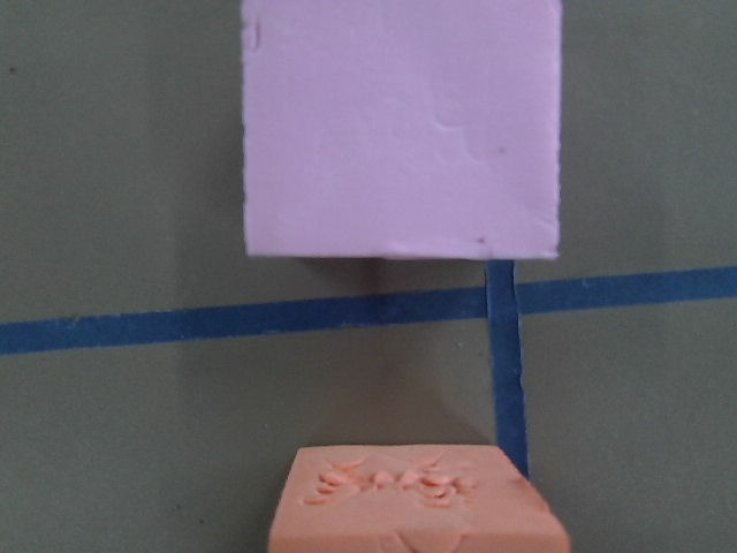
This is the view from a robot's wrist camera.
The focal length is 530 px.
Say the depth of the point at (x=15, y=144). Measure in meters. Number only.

0.161

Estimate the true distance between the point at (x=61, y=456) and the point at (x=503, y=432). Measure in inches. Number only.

5.4

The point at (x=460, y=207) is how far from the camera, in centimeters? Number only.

10.6

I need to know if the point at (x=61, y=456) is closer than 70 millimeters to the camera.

No

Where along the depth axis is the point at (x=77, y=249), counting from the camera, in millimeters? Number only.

163

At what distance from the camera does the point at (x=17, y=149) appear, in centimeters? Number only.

16.1

